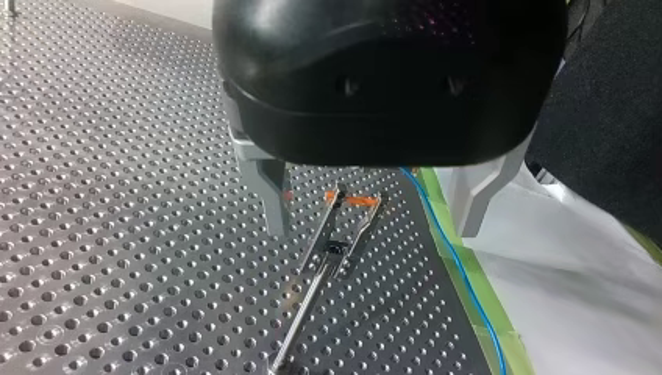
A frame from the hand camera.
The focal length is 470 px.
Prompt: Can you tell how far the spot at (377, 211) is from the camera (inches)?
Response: Approximately 10.2in

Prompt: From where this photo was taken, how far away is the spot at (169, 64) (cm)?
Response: Approximately 65.7cm

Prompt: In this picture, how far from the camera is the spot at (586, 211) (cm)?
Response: Approximately 80.2cm

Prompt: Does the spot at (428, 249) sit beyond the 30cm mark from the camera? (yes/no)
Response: Yes

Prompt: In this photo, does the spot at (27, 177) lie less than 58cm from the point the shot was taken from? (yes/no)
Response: Yes

